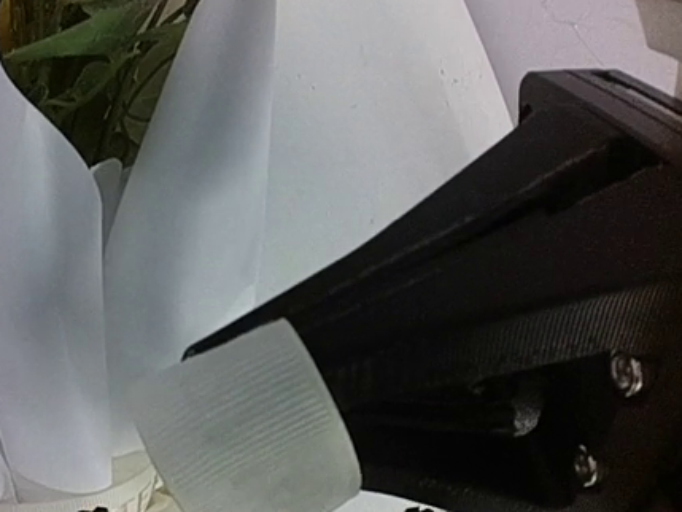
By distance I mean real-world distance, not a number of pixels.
Q: What's the as-the-crow-flies distance from the spot at pixel x=463, y=234 to the spot at pixel x=593, y=363?
A: About 1.0 in
Q: Depth reading at the spot at pixel x=593, y=363?
A: About 2.8 in
Q: How far into the scene is the spot at pixel x=463, y=234, counting from the camera?
A: About 3.0 in
